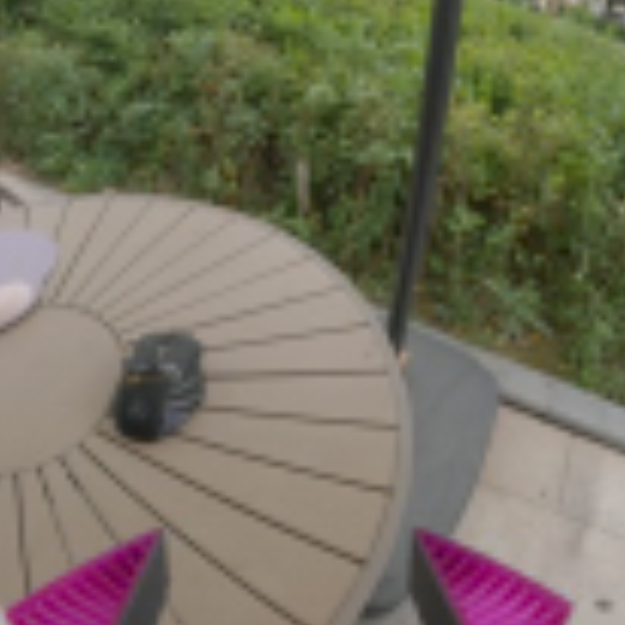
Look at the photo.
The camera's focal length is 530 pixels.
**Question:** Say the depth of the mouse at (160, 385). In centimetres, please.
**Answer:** 46.4 centimetres

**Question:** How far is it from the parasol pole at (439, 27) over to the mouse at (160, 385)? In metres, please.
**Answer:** 0.748 metres

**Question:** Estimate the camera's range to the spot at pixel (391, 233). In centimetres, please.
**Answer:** 181.8 centimetres

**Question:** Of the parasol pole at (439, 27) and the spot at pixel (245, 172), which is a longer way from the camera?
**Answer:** the spot at pixel (245, 172)

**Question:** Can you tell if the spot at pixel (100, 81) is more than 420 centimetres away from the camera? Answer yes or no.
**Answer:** no

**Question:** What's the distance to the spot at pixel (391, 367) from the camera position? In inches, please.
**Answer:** 22.2 inches

